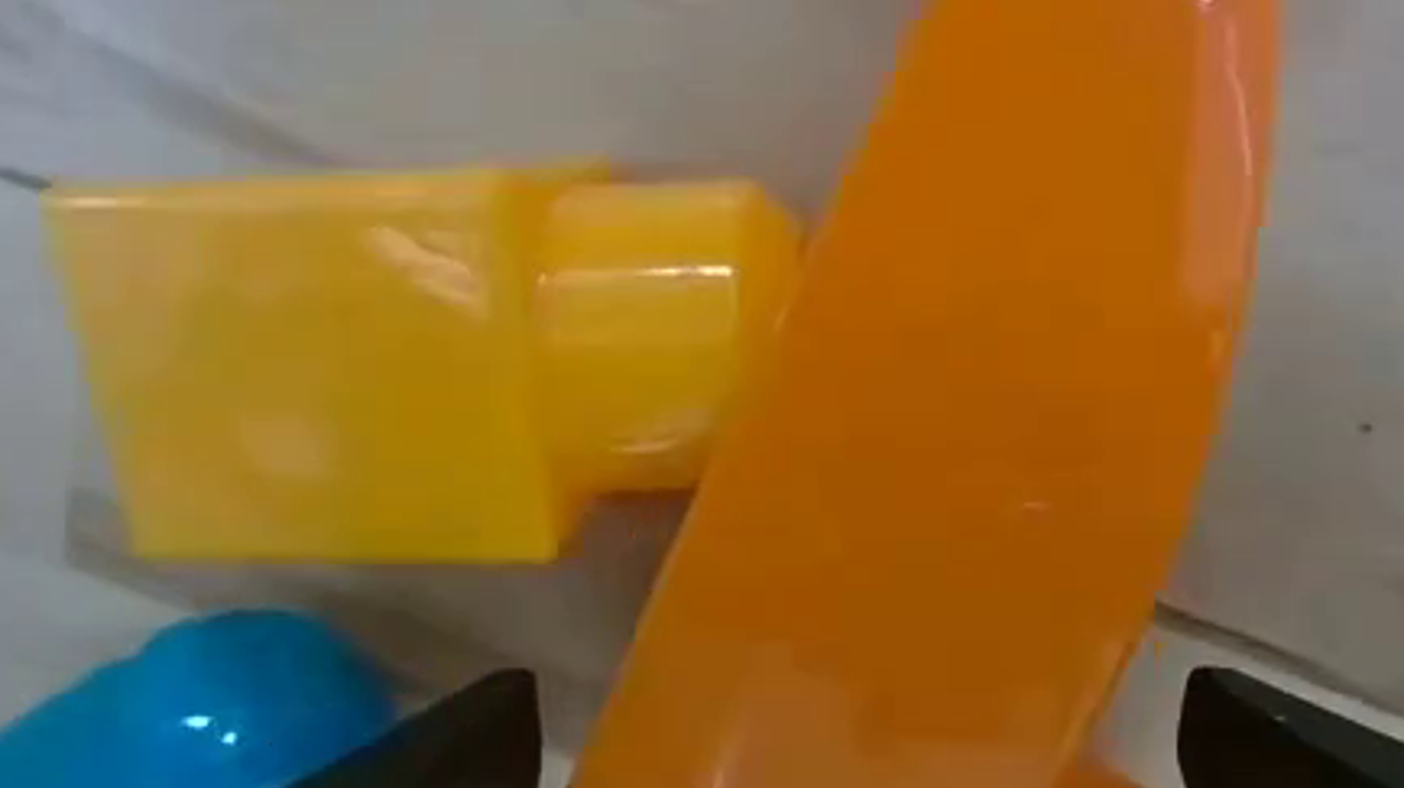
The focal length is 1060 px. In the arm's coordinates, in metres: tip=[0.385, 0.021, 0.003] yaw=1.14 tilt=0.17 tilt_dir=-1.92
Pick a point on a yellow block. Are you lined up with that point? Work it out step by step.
Yellow block: at (413, 355)
Where the gripper would land: (888, 723)
Gap right in the picture ~ -0.038 m
Gap up in the picture ~ 0.041 m
Picture right, in the arm's axes = (cos(yaw), sin(yaw)) = (cos(1.14), sin(1.14)) = (0.418, 0.909)
Picture up, in the arm's axes = (-sin(yaw), cos(yaw)) = (-0.909, 0.418)
Move = gap right * picture right + gap up * picture up = -0.038 * (0.418, 0.909) + 0.041 * (-0.909, 0.418) = (-0.053, -0.017) m
New position = tip + move = (0.385, 0.021) + (-0.053, -0.017) = (0.332, 0.004) m
Length of the move = sqrt((-0.053)**2 + (-0.017)**2) = 0.056 m
Lined up (within 0.02 m)? 0.056 >= 0.02, so no
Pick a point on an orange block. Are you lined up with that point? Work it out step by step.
Orange block: at (932, 533)
Where the gripper would land: (888, 723)
Gap right in the picture ~ 0.004 m
Gap up in the picture ~ 0.028 m
Picture right, in the arm's axes = (cos(yaw), sin(yaw)) = (cos(1.14), sin(1.14)) = (0.418, 0.909)
Picture up, in the arm's axes = (-sin(yaw), cos(yaw)) = (-0.909, 0.418)
Move = gap right * picture right + gap up * picture up = 0.004 * (0.418, 0.909) + 0.028 * (-0.909, 0.418) = (-0.024, 0.015) m
New position = tip + move = (0.385, 0.021) + (-0.024, 0.015) = (0.361, 0.036) m
Length of the move = sqrt((-0.024)**2 + 0.015**2) = 0.028 m
Lined up (within 0.02 m)? 0.028 >= 0.02, so no
